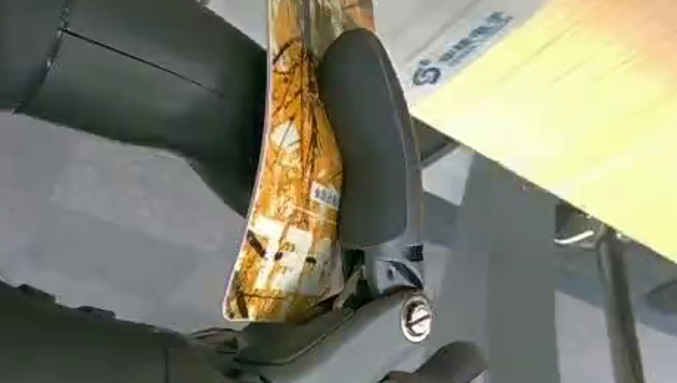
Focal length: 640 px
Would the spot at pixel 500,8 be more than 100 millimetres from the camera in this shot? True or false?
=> True
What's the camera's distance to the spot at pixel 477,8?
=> About 178 millimetres
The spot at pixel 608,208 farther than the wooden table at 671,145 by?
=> About 42 millimetres
